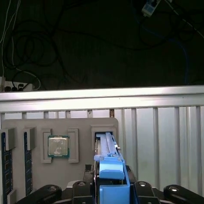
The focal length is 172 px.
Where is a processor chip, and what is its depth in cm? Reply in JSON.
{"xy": [59, 146], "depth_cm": 29.2}
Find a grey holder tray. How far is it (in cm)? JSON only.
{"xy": [82, 125], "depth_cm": 30.3}
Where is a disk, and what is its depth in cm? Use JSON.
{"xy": [107, 149], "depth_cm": 17.7}
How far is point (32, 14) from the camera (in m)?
1.14
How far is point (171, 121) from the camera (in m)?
0.32
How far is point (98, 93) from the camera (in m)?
0.31
